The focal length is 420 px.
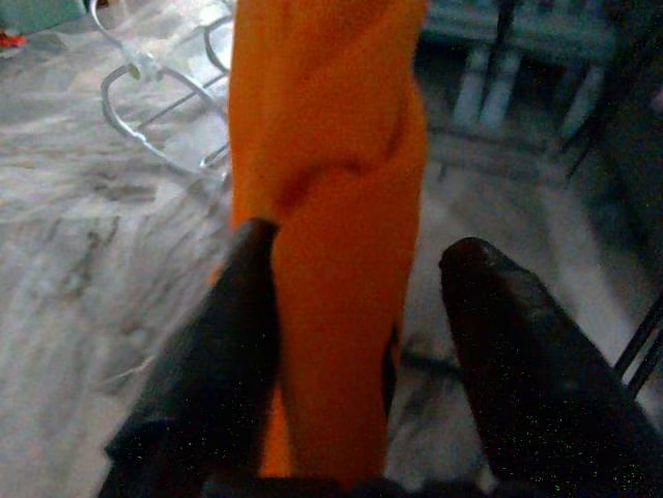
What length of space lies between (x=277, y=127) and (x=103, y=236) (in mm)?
1070

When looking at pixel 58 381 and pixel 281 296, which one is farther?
pixel 58 381

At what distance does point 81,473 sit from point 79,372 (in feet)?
0.603

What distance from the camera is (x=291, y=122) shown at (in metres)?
0.073

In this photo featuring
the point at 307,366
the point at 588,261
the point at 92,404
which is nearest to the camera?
the point at 307,366

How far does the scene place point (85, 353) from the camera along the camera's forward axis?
821 mm

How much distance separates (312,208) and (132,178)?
1195mm

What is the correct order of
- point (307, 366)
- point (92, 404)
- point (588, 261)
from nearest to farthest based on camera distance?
point (307, 366)
point (92, 404)
point (588, 261)

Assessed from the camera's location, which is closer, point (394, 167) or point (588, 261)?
point (394, 167)

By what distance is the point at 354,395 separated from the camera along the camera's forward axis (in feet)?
0.244

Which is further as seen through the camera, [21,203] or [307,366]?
[21,203]

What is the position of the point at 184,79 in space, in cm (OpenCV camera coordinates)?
(-33.6, -37.6, 95.8)

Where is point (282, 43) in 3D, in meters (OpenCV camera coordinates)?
(-0.010, -0.039, 0.082)

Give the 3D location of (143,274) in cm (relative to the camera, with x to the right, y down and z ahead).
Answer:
(-42.2, 6.8, 93.9)

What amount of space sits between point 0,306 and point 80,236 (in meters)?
0.214

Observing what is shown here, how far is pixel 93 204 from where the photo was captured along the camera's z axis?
3.488 feet

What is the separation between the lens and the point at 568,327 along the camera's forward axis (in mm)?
64

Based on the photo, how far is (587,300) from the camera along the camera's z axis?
0.922 metres

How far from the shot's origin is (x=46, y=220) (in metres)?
1.022

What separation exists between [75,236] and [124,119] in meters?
0.464

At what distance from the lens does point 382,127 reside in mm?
72

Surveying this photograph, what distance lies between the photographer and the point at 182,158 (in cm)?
118.9

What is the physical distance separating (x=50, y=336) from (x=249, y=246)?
957 millimetres
